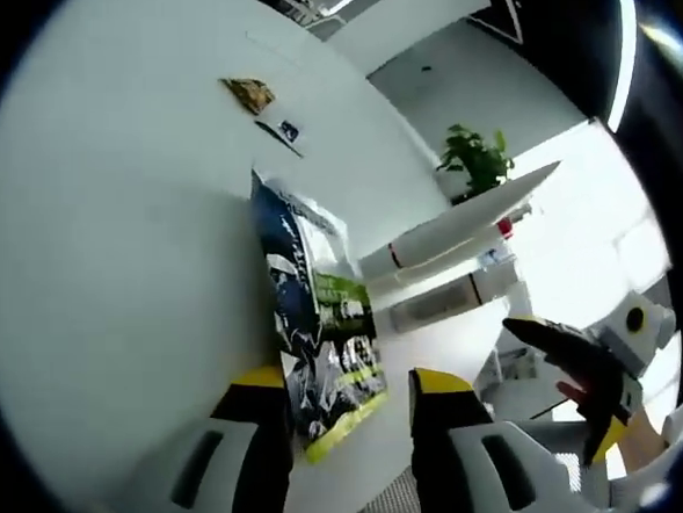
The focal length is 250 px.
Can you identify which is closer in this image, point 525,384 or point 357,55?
point 525,384

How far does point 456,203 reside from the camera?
0.93 m

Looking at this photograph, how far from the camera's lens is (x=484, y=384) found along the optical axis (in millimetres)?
1345

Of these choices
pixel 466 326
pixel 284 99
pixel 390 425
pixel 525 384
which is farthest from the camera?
pixel 525 384

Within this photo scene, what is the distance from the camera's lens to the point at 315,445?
0.09m

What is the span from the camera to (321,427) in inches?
4.01

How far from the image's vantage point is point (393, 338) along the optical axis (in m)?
0.21

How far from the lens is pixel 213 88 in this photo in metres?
0.17

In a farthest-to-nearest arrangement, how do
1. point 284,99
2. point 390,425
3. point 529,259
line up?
point 529,259
point 284,99
point 390,425

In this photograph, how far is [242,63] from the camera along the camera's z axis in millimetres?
221

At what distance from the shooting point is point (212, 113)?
15.5cm

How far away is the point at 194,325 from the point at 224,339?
0.02 meters

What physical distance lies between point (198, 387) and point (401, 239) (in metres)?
0.17

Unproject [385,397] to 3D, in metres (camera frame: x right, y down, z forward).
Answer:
(0.033, 0.107, 0.162)

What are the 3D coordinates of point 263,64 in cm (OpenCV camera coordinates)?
(-11.5, -27.4, 25.9)

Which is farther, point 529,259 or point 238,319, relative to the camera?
point 529,259

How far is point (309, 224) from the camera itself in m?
0.16

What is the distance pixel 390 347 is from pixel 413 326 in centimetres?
2.9

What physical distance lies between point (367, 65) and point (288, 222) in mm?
3069

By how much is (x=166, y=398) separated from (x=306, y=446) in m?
0.07

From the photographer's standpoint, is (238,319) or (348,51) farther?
(348,51)

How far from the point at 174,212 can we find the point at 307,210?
88 mm

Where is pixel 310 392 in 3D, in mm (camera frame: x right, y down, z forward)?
(-16, 66, 106)
